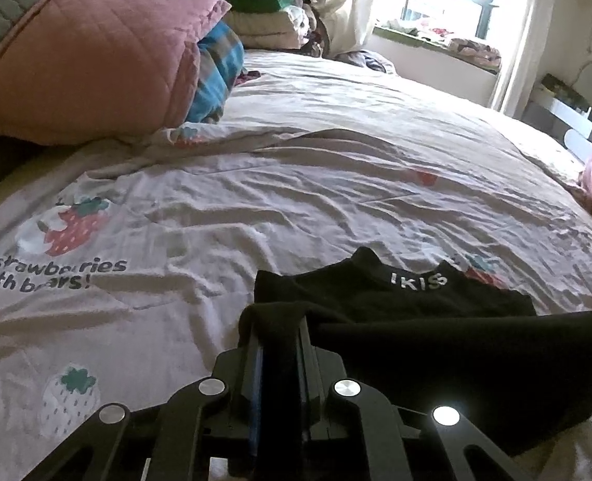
The black garment near [408, 298] is at a depth of 14.0 in.
Comparing the spot at [22, 117] and the spot at [459, 87], the smaller distance from the camera belongs to the spot at [22, 117].
When the spot at [519, 113] and the strawberry sheet near [226, 209] are compared by camera distance, the farther is the spot at [519, 113].
